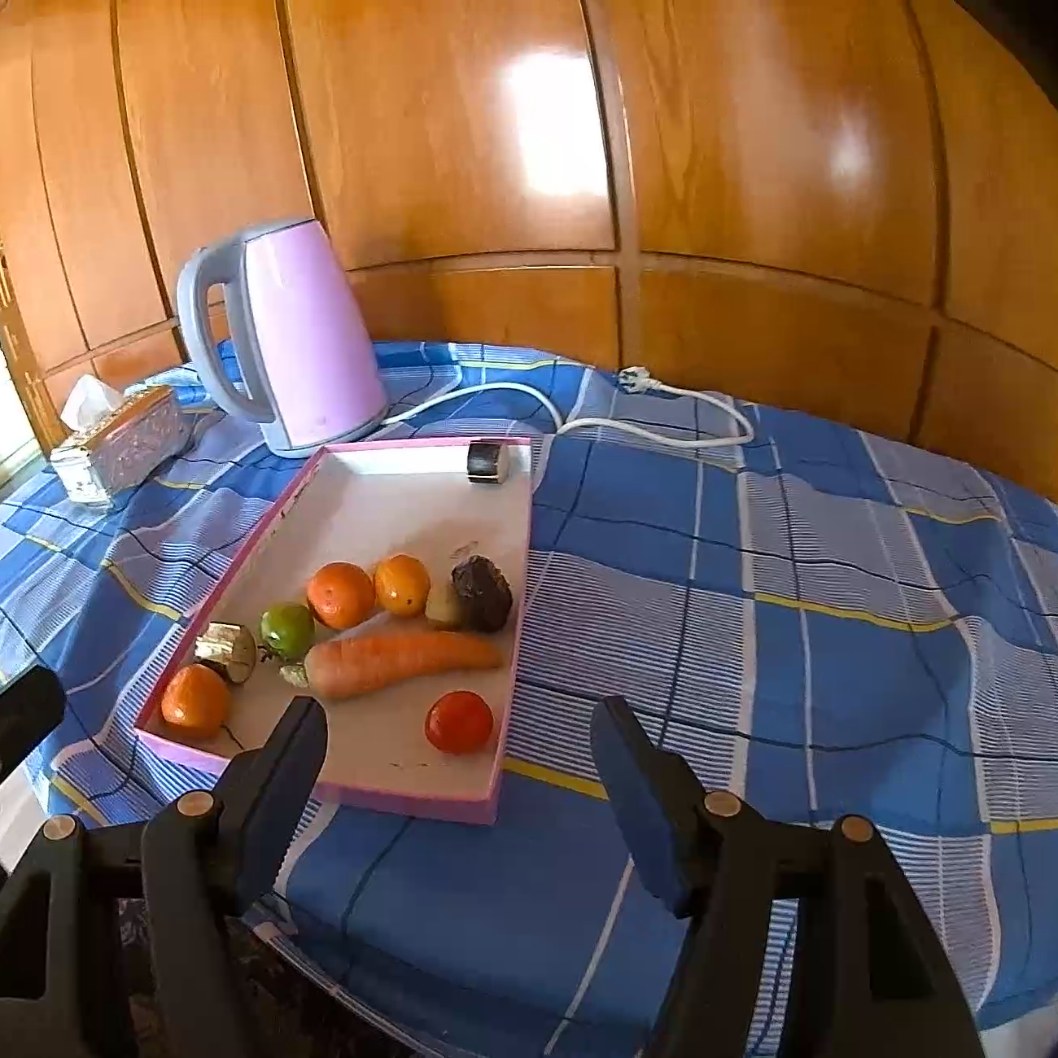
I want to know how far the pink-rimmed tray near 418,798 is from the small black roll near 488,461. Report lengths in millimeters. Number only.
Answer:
263
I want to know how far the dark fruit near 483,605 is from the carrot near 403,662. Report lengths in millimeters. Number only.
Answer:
50
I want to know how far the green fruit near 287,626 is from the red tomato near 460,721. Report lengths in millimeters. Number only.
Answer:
112
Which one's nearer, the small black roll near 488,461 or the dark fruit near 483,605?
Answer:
dark fruit
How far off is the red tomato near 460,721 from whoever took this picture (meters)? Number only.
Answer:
0.215
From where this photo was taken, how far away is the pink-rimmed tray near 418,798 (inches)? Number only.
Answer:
7.1
